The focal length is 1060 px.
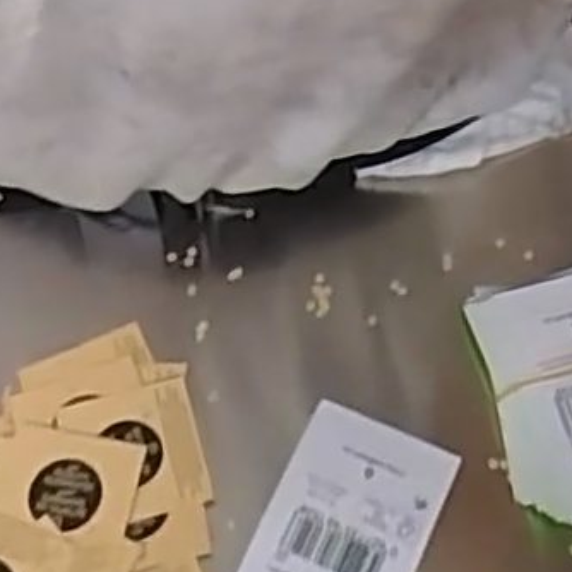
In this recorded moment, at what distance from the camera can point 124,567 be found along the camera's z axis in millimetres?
329

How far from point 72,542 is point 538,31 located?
0.205 m

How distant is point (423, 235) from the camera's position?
44.6 centimetres

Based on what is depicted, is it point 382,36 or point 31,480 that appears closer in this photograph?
point 382,36

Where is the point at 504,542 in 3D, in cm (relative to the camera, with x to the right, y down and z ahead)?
(9.7, 11.3, 47.9)

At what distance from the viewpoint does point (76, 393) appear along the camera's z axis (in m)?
0.359

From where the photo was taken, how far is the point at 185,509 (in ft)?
1.112

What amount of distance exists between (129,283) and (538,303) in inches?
6.35

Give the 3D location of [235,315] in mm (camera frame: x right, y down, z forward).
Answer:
(-20, 12, 418)

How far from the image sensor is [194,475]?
1.125 ft

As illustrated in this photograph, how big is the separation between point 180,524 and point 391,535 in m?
0.066

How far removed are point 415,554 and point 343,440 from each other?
4.2cm

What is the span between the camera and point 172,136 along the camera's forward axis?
0.257 meters

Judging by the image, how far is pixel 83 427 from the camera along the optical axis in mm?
351

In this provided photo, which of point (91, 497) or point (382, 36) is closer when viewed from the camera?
point (382, 36)

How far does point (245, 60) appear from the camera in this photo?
216 mm

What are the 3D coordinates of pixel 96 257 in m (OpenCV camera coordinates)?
(-0.074, -0.011, 0.414)

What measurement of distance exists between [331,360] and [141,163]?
0.610ft

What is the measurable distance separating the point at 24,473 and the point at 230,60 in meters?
0.181

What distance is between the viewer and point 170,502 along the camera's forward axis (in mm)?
340
